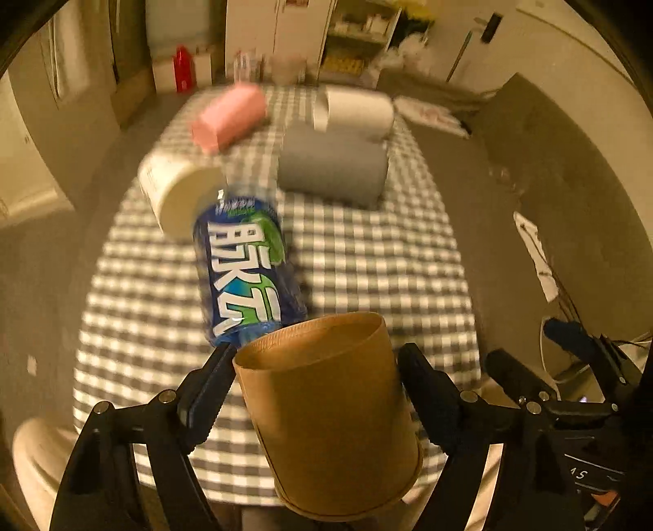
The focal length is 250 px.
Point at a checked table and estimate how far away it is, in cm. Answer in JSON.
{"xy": [367, 266], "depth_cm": 23.5}
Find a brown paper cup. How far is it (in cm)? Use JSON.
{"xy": [327, 413], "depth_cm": 7.0}
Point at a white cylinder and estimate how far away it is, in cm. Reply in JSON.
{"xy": [184, 200], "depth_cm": 17.6}
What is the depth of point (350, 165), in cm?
21.3
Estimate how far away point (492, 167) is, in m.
0.728
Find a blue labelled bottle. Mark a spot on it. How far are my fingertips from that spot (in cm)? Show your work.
Where the fingertips would meet: at (316, 345), depth ~ 13.1 cm
Blue labelled bottle: at (245, 270), depth ~ 14.4 cm
Forward = object depth - fingertip depth = 14.4 - 13.1 = 1.3 cm
Right of the fingertips ~ -4.2 cm
Down from the fingertips ~ -4.0 cm
Distance = sqrt(forward**2 + right**2 + down**2) = sqrt(1.3**2 + (-4.2)**2 + (-4.0)**2) = 5.9 cm
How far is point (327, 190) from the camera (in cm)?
23.5
